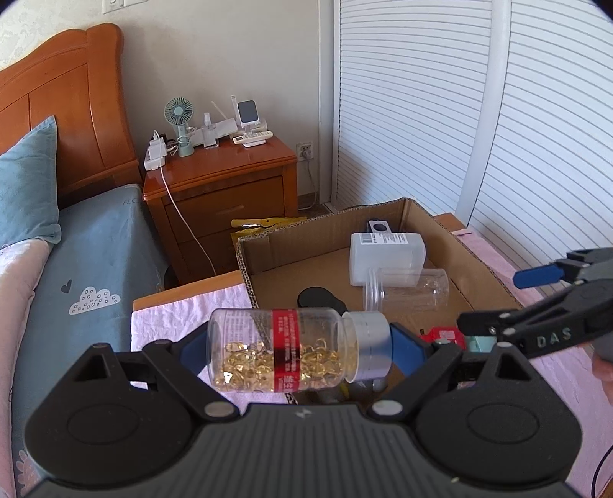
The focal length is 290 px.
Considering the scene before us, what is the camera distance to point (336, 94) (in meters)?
1.10

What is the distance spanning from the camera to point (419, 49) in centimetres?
59.6

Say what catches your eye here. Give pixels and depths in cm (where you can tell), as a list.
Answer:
- cardboard box [261,245]: 33.9 cm
- clear capsule bottle [295,351]

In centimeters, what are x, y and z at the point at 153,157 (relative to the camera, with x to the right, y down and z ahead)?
(-49.1, -33.0, 80.4)

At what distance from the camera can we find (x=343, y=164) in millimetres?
1264

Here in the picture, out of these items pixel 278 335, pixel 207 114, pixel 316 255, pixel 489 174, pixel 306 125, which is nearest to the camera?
pixel 278 335

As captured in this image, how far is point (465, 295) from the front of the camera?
31.7cm

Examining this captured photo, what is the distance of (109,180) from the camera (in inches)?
30.44

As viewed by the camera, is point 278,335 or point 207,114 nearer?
point 278,335

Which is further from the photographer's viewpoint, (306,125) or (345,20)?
(306,125)

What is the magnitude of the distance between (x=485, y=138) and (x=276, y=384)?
0.66 metres

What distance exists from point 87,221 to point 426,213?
84.4 centimetres

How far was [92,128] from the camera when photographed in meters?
0.66

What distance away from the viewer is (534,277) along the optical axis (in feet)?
0.67

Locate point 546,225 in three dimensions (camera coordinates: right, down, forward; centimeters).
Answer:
(50.5, -6.6, 42.6)

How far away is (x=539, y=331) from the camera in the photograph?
0.10 meters

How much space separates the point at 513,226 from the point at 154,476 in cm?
70.5

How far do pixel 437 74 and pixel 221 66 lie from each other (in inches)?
30.61
